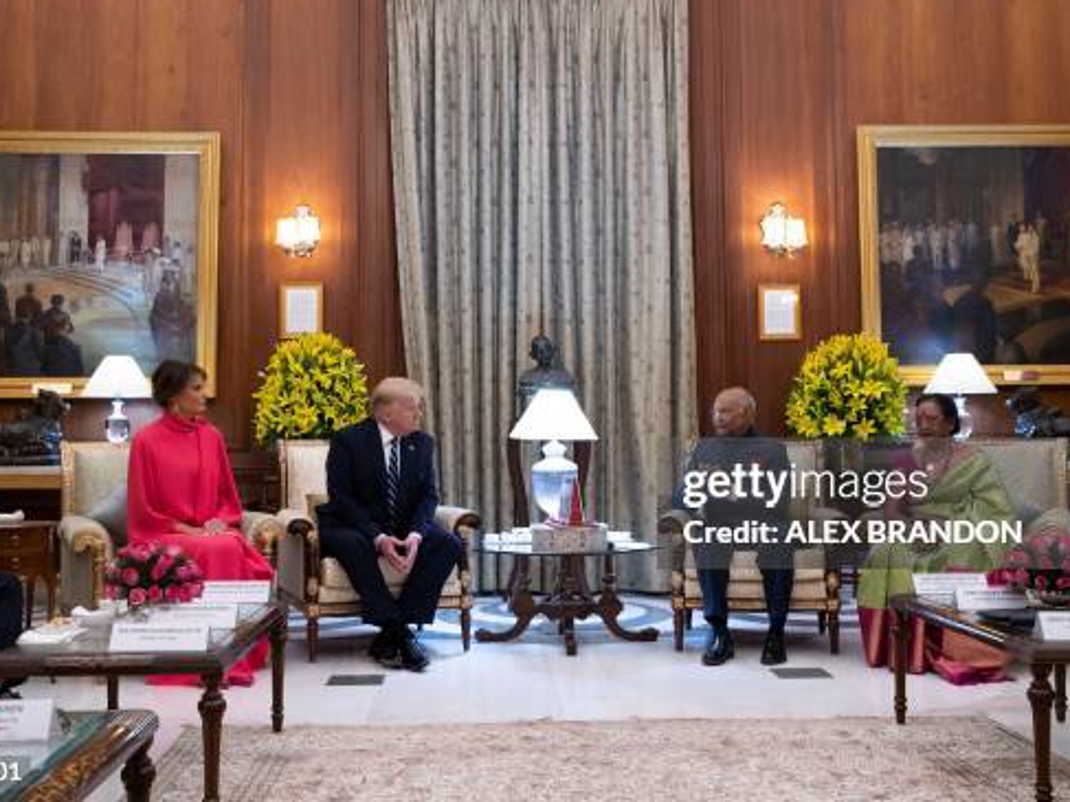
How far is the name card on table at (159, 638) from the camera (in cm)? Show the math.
Opposite edges: (109, 636), (209, 636)
Real size ~ 29.1 cm
Apparent size = 209 - 109 = 100 px
Focal length ~ 1300 px
Depth = focal length * real size / apparent size = 1300 * 29.1 / 100 = 378.3 cm
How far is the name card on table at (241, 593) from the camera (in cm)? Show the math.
Opposite edges: (201, 592), (272, 592)
Real size ~ 25.1 cm
Apparent size = 272 - 201 = 71 px
Depth = focal length * real size / apparent size = 1300 * 25.1 / 71 = 459.6 cm
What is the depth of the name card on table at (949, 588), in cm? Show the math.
Opposite edges: (912, 586), (987, 586)
Real size ~ 27.2 cm
Apparent size = 987 - 912 = 75 px
Depth = focal length * real size / apparent size = 1300 * 27.2 / 75 = 471.5 cm
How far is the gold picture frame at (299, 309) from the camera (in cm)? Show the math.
Opposite edges: (301, 282), (301, 334)
Real size ~ 33.8 cm
Apparent size = 334 - 282 = 52 px
Depth = focal length * real size / apparent size = 1300 * 33.8 / 52 = 845.0 cm
